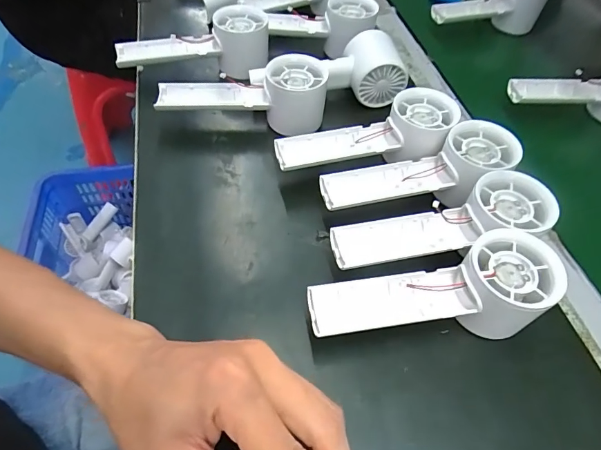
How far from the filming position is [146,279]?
1.020 ft

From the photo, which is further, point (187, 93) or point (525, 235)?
point (187, 93)

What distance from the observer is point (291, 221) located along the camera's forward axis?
338 mm

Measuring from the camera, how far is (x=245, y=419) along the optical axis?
165 mm

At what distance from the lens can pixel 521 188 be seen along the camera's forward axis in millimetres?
303

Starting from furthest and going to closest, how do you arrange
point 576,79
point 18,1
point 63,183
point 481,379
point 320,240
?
1. point 63,183
2. point 18,1
3. point 576,79
4. point 320,240
5. point 481,379

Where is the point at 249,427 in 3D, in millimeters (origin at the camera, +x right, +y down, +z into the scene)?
(-21, 82, 164)

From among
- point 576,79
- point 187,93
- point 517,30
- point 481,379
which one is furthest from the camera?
point 517,30

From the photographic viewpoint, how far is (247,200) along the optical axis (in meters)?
0.346

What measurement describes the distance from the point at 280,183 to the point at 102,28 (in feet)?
2.006

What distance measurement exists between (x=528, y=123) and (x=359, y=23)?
0.216 metres

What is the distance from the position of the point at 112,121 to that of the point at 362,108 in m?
1.339

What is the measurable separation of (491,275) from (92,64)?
2.891 feet

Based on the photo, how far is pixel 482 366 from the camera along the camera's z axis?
269mm

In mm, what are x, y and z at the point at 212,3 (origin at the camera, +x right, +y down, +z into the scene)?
(-110, -278, 507)

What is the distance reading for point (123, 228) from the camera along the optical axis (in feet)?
3.539

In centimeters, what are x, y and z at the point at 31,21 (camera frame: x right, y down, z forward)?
(-51.4, -39.0, 77.3)

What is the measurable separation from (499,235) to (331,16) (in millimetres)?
315

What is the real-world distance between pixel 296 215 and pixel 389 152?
0.099 meters

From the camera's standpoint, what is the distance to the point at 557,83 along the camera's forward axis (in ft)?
1.438

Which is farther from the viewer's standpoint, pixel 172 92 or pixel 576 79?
pixel 576 79

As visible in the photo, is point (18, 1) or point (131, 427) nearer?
point (131, 427)

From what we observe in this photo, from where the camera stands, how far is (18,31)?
0.822 meters
